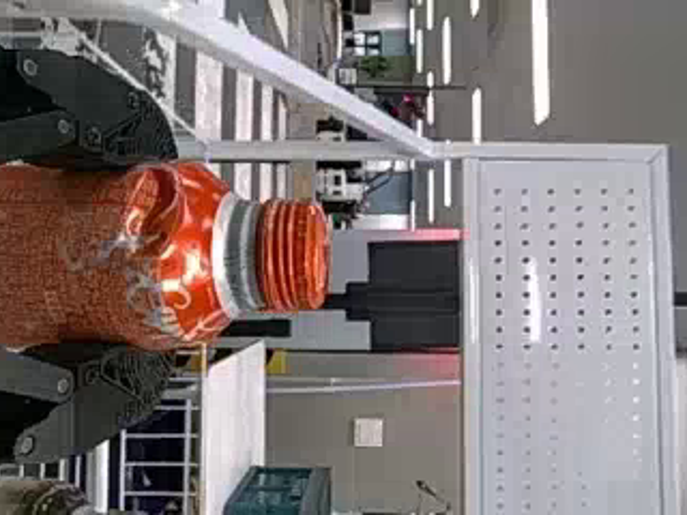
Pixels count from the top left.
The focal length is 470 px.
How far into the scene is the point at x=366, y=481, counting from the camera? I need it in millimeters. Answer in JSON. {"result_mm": 2008}
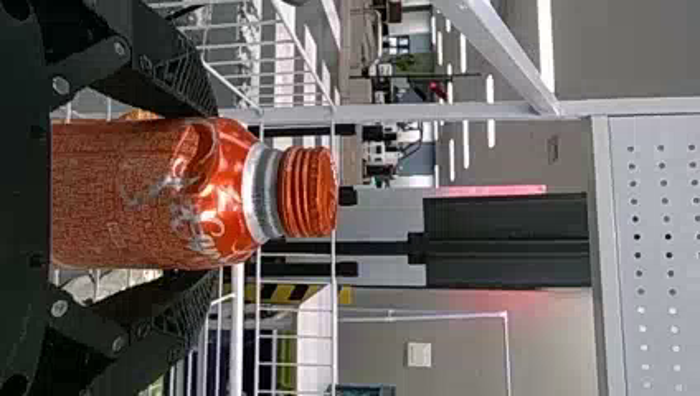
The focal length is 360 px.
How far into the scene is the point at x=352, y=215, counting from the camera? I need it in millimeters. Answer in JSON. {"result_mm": 2018}
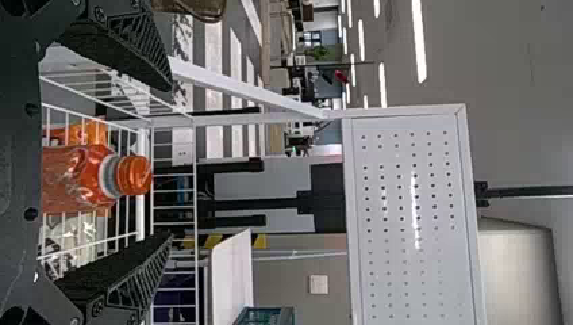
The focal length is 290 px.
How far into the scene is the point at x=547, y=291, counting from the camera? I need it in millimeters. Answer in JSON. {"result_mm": 1825}
